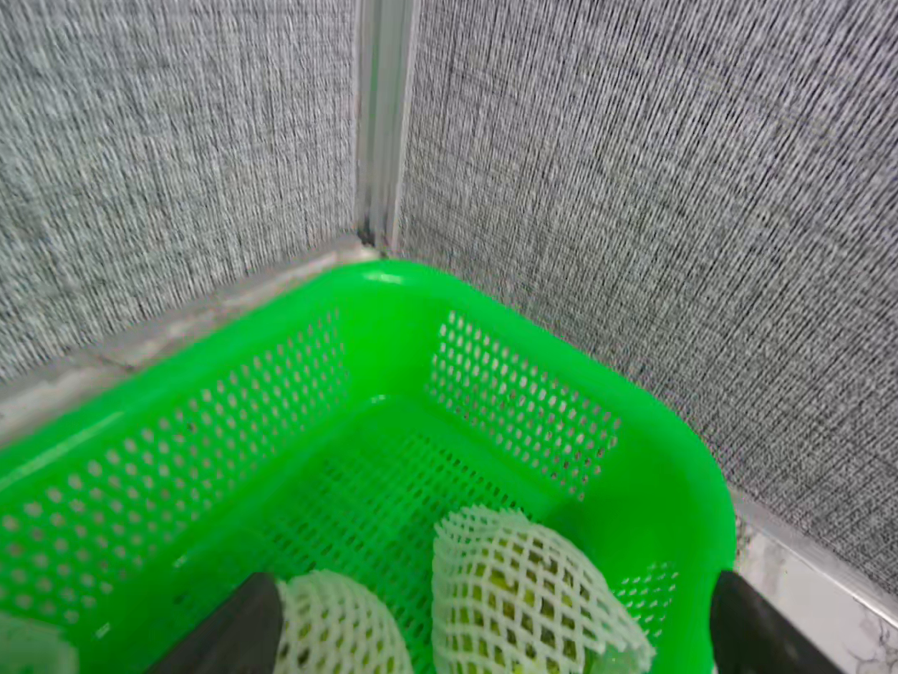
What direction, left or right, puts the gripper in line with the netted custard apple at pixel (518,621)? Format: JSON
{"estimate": "right"}
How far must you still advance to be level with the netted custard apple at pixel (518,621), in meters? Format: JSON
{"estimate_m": 0.056}
